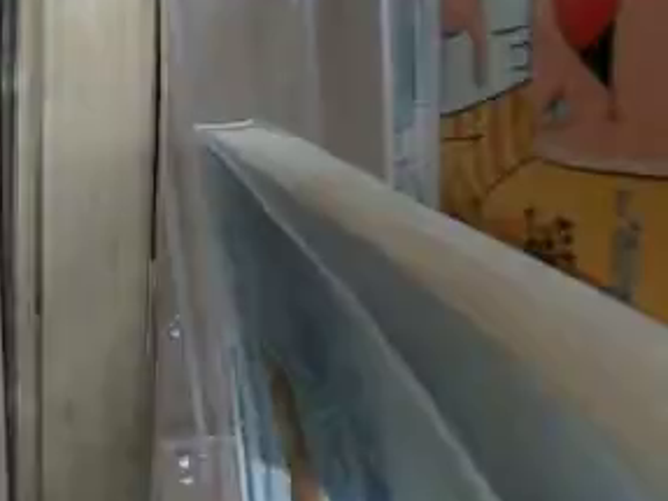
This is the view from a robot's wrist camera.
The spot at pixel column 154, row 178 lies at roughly 0.085 m from the camera.
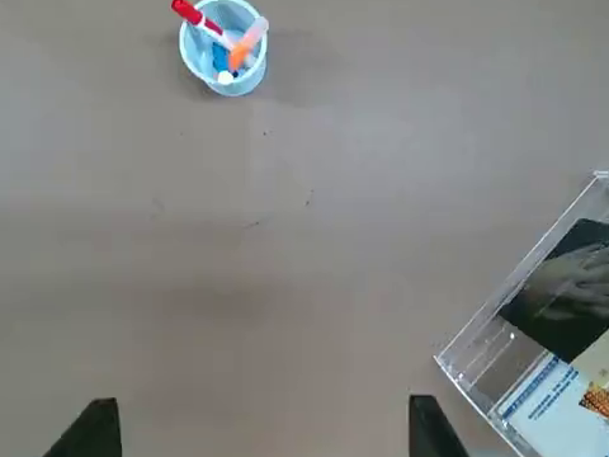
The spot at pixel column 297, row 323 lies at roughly 0.637 m from the camera.
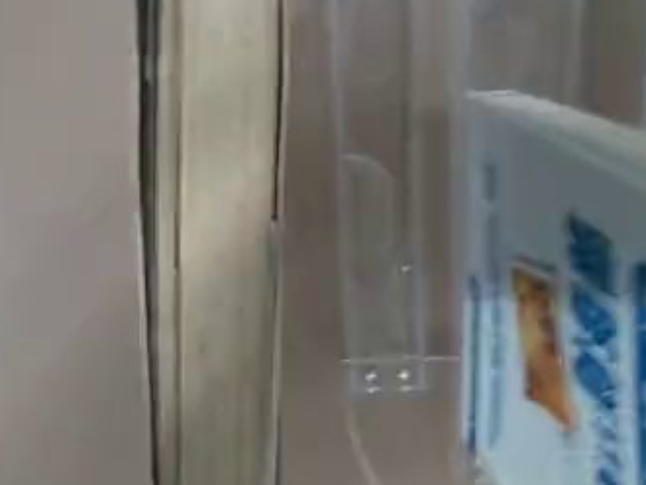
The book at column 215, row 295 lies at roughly 0.084 m from the camera.
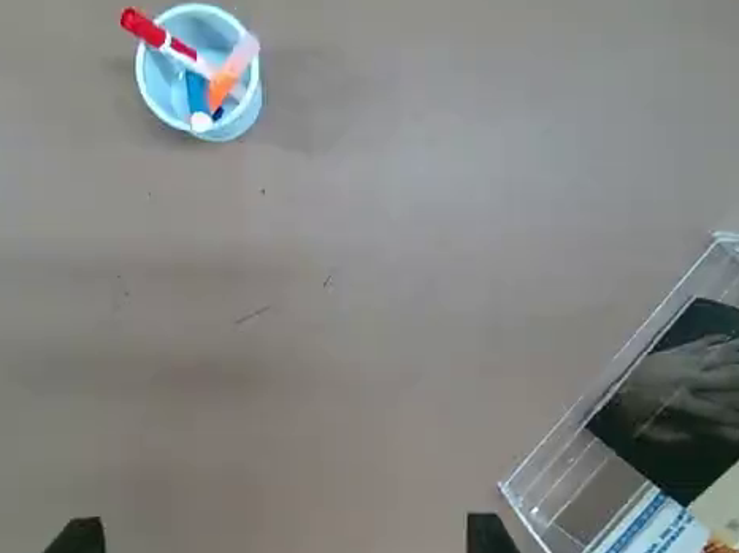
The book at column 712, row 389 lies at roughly 0.505 m from the camera.
